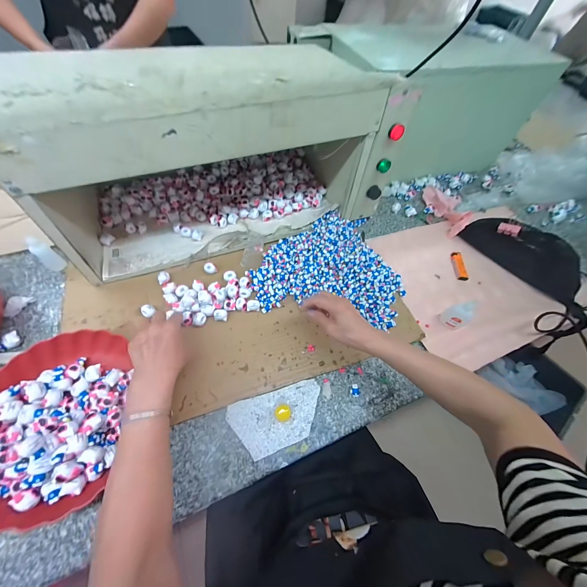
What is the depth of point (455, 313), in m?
0.509
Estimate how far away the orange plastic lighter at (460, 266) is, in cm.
62.7
